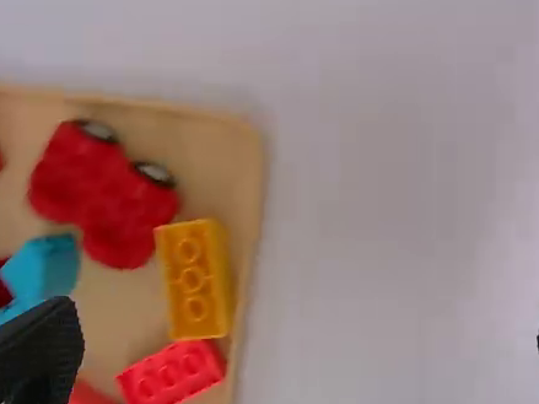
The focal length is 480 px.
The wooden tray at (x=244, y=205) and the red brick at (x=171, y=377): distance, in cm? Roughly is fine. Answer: About 11 cm
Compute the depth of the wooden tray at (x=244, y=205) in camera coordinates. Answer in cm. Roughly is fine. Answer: About 28 cm
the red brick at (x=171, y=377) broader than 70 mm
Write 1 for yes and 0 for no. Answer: 0
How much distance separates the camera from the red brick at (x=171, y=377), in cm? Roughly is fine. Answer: About 28 cm
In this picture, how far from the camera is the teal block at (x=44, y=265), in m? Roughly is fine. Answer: About 0.28 m
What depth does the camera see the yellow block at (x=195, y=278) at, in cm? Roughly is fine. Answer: About 27 cm
